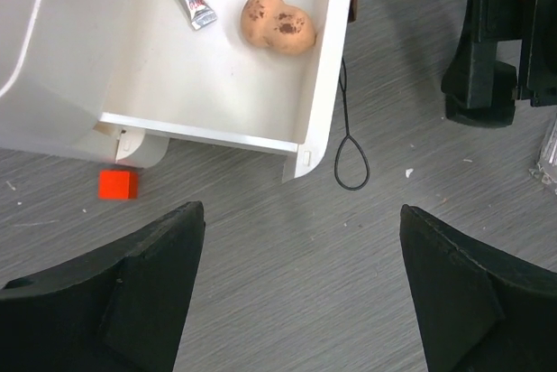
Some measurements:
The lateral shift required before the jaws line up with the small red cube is 160mm left.
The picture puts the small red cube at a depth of 333mm.
